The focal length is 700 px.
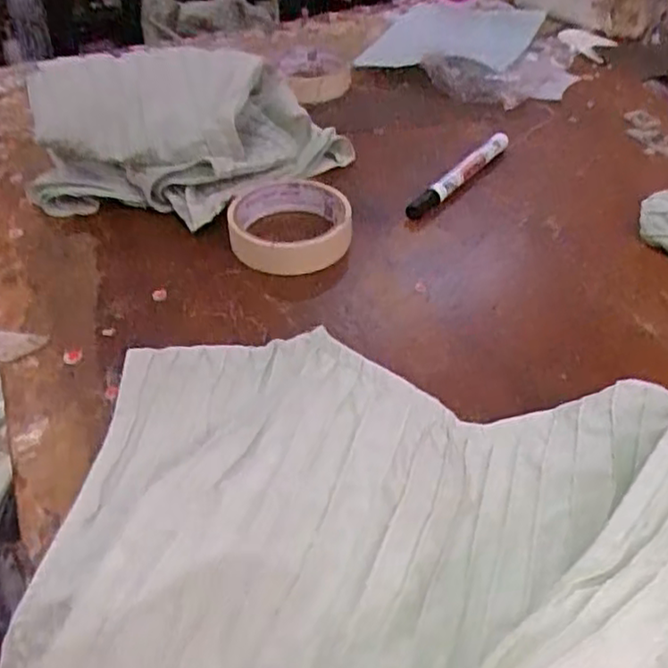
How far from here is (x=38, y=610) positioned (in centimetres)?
29.8

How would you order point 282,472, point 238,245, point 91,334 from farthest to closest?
point 238,245, point 91,334, point 282,472

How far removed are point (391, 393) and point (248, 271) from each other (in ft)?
0.61

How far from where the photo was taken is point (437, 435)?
0.35 meters

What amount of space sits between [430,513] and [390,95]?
509mm

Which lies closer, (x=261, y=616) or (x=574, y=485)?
(x=261, y=616)

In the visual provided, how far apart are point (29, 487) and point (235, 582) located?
0.14 metres

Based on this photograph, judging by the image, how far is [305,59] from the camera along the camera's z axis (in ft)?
2.42

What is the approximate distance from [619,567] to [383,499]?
0.330ft

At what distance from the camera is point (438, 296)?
46.5 centimetres

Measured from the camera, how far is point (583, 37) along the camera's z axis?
0.77m

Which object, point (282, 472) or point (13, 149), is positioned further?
point (13, 149)

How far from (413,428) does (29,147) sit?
1.428 feet

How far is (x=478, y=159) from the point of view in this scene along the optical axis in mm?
593

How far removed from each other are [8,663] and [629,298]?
0.41m

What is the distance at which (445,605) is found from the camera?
0.962 feet

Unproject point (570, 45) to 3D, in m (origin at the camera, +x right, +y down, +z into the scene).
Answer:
(0.255, -0.312, 0.754)

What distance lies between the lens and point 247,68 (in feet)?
1.78

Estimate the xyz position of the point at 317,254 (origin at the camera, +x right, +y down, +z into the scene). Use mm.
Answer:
(-12, -55, 485)

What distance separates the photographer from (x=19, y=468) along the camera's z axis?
14.46 inches

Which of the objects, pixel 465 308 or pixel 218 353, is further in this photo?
pixel 465 308

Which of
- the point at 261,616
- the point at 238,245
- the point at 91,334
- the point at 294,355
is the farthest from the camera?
the point at 238,245

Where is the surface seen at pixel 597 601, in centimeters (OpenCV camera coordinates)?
(9.0, 9.1, 23.8)
